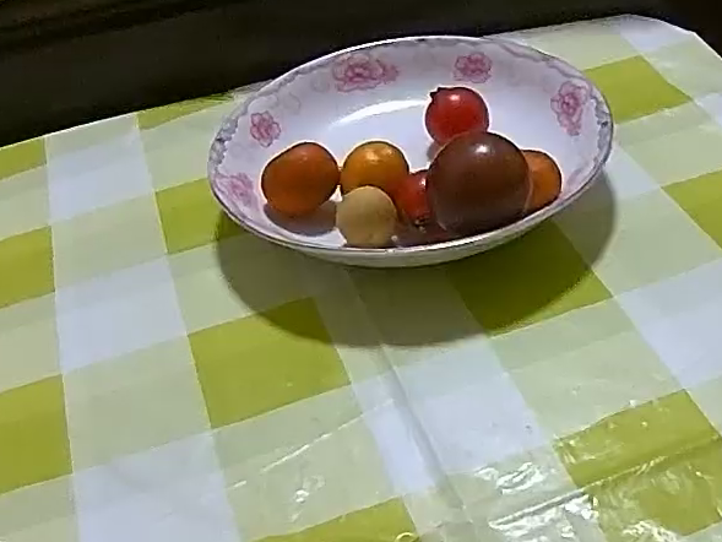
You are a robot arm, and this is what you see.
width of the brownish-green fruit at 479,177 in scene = 3.9 cm
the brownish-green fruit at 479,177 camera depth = 33.0 cm
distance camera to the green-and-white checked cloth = 31.5 cm
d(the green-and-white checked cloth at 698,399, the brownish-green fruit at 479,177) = 11.4 cm
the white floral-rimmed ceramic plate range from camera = 43.8 cm
